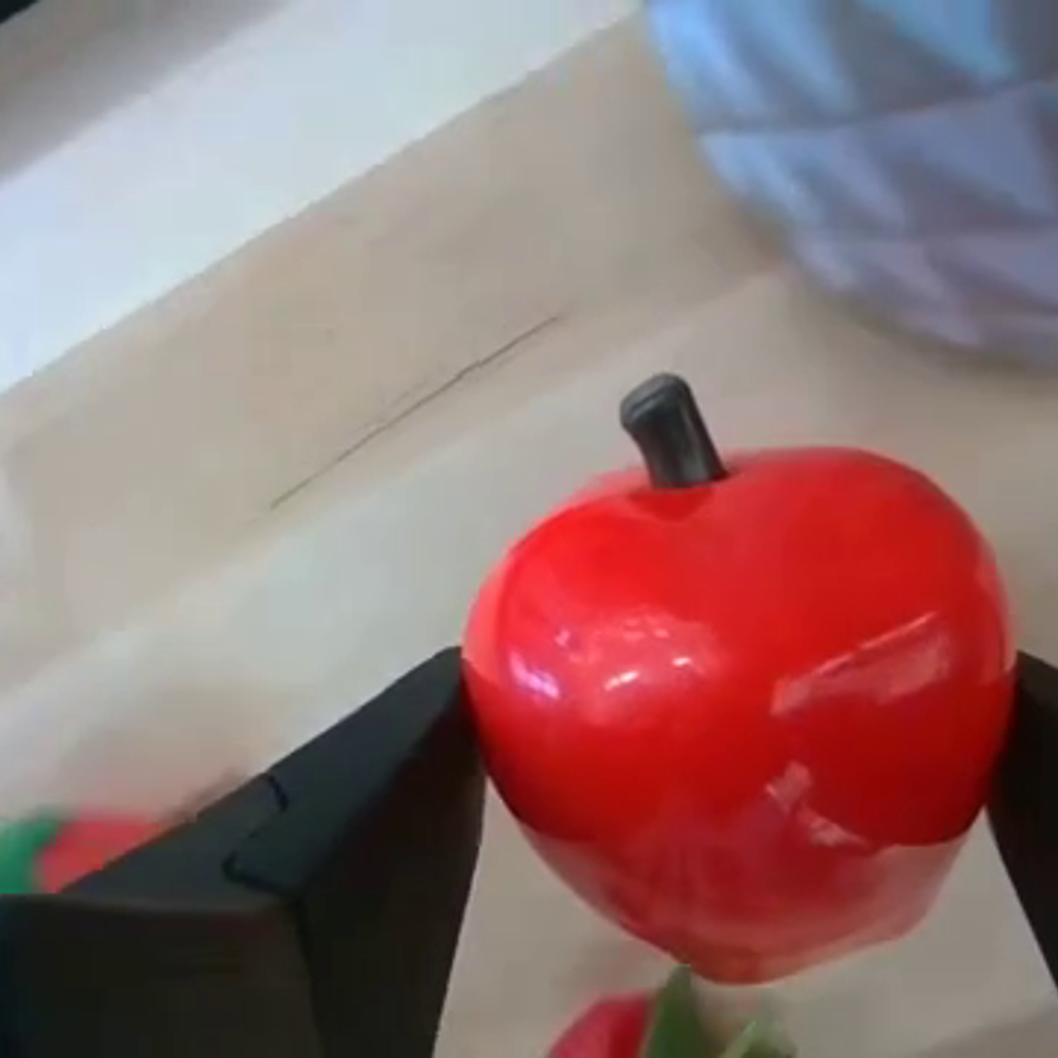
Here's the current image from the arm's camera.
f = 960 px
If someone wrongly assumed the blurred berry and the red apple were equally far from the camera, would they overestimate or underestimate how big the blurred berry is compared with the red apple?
Underestimate

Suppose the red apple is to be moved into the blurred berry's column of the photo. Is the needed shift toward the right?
No

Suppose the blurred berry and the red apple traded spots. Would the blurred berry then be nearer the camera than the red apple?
Yes

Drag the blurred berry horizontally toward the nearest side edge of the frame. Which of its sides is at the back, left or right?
Right

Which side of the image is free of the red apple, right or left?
Left

